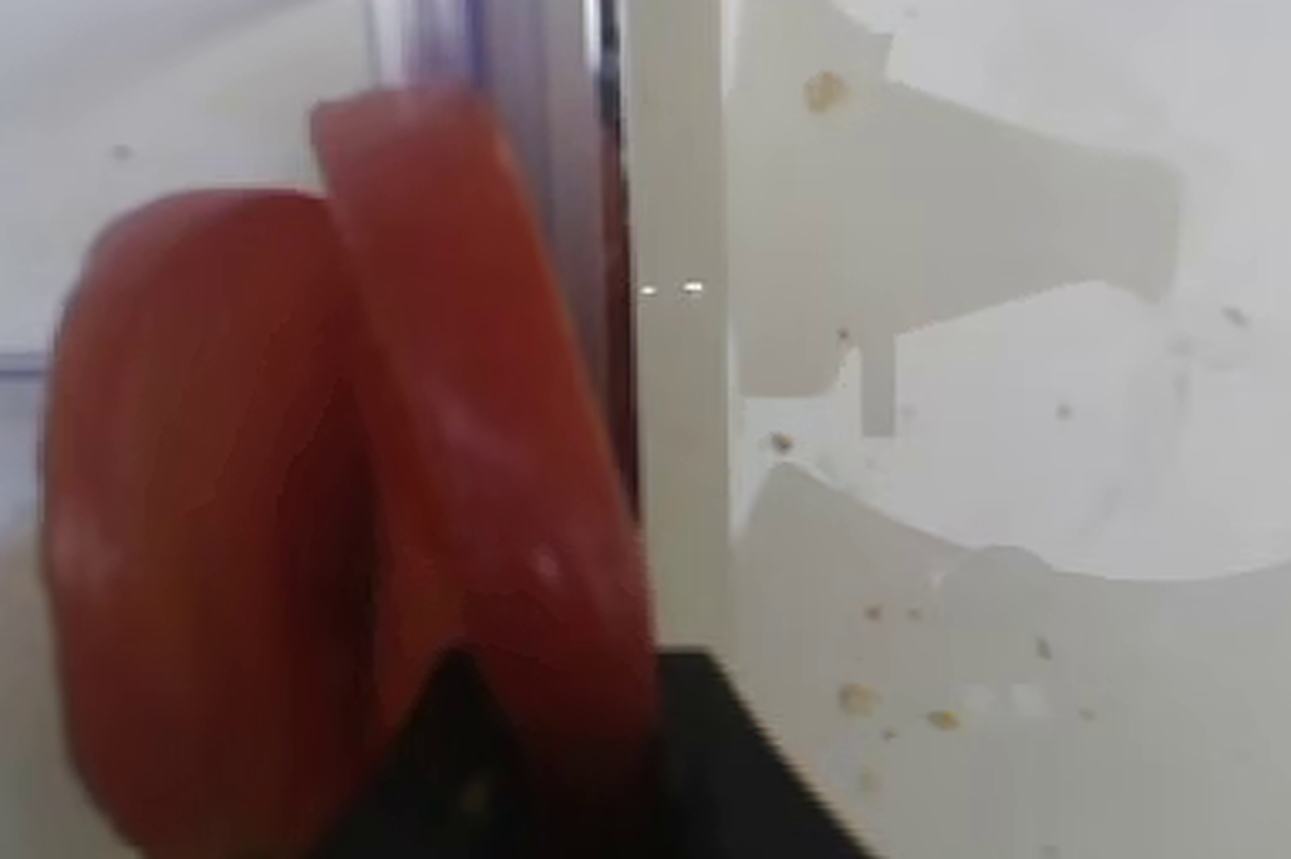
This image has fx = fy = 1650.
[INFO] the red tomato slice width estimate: 1.2cm.
